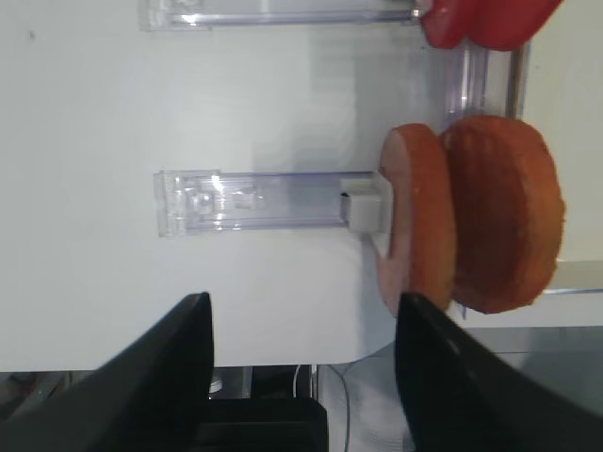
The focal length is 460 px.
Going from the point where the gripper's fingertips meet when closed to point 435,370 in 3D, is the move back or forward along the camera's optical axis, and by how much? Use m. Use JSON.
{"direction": "back", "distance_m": 0.030}

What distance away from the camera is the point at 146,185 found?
0.901 ft

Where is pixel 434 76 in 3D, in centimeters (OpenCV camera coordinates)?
(7.5, -7.3, 26.2)

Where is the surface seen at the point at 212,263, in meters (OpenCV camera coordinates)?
(-0.056, 0.036, 0.287)

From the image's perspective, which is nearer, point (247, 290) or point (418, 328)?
point (418, 328)

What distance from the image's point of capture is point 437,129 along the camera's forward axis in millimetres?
270

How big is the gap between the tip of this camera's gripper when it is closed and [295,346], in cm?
19.2

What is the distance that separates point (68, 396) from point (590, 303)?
317 mm

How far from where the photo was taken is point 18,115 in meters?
0.264

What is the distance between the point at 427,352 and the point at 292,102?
0.637ft

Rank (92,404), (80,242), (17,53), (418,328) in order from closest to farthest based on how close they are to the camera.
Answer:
(92,404) < (418,328) < (17,53) < (80,242)

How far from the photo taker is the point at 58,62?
0.258 m

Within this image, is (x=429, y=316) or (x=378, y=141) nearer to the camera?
(x=429, y=316)

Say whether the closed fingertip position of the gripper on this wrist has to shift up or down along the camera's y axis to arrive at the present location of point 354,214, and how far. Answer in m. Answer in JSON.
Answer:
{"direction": "up", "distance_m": 0.023}

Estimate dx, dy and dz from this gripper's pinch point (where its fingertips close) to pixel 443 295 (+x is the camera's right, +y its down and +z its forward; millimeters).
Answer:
(56, 9, 67)

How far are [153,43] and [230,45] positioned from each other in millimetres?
42

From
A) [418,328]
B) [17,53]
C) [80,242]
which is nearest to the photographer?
[418,328]

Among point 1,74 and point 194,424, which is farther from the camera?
point 1,74

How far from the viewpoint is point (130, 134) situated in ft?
0.877

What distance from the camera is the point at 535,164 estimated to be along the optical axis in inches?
7.27

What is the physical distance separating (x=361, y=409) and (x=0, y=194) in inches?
18.07

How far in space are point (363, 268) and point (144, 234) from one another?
0.136m

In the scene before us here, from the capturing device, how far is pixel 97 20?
25.3 cm

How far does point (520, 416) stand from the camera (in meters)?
0.066

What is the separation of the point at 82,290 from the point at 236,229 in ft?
0.342

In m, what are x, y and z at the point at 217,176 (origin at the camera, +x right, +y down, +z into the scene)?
(-0.051, -0.017, 0.274)

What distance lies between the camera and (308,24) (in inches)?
10.04
